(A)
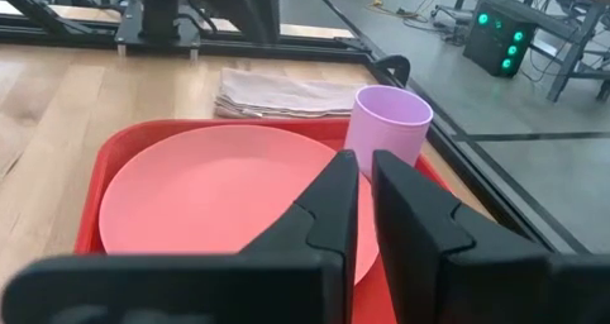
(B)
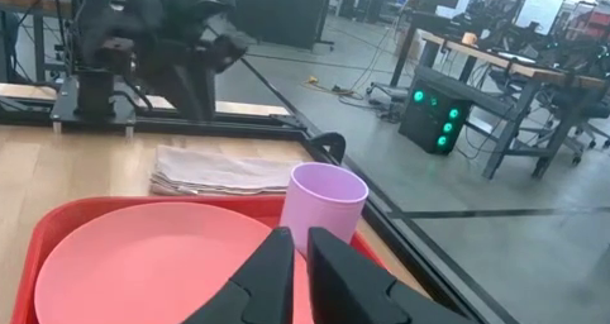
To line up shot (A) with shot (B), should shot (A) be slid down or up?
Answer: down
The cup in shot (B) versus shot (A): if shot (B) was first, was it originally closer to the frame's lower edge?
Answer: yes
